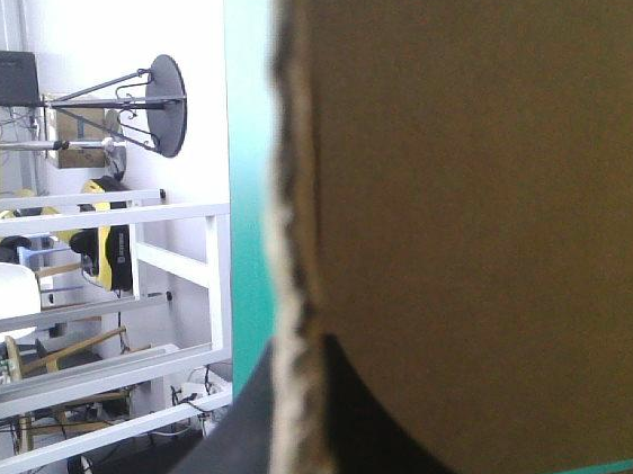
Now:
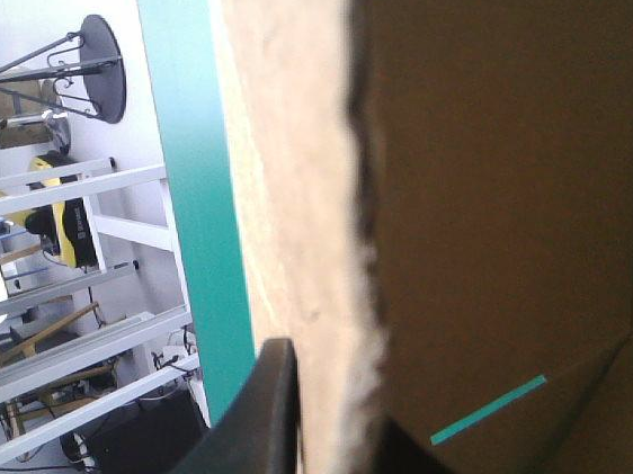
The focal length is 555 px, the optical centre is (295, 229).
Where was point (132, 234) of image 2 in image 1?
[170, 266]
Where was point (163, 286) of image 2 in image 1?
[192, 322]
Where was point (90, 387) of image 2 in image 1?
[103, 412]
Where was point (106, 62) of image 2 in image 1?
[171, 100]
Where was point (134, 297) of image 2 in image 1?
[162, 328]
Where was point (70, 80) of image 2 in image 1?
[134, 112]
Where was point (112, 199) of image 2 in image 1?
[156, 230]
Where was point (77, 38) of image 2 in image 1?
[146, 75]
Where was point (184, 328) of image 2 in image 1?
[206, 366]
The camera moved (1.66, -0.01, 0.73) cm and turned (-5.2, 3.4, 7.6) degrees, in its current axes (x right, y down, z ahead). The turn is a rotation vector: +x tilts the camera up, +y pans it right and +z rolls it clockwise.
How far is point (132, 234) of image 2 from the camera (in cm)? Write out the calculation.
Match in image 1: (170, 266)
Lens distortion: small
With the camera's turn undone = (170, 266) rotated by (5.2, -3.4, -7.6) degrees = (138, 234)
Disparity in x = 138 - 132 = 6 px, too small to triangulate
Depth ≈ 228.1 cm
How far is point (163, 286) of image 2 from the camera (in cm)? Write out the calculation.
Match in image 1: (192, 322)
Lens distortion: small
With the camera's turn undone = (192, 322) rotated by (5.2, -3.4, -7.6) degrees = (169, 287)
Disparity in x = 169 - 163 = 6 px, too small to triangulate
Depth ≈ 246.5 cm
